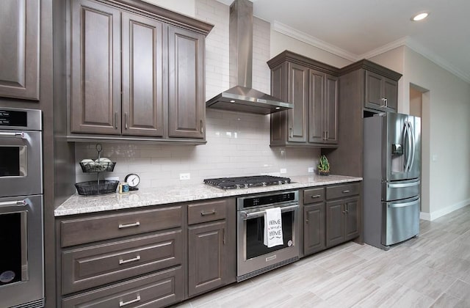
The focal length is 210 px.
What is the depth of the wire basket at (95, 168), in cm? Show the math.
Edges: (80, 167), (114, 167)
Physical size: about 28.3 cm
Size in the image = 114 - 80 = 34 px
Depth = focal length * physical size / size in the image = 210 * 28.3 / 34 = 174.8 cm
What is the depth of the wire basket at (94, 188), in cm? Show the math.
Edges: (75, 189), (118, 185)
Physical size: about 35.6 cm
Size in the image = sqrt((118 - 75)^2 + (189 - 185)^2) = 43 px
Depth = focal length * physical size / size in the image = 210 * 35.6 / 43 = 173.9 cm
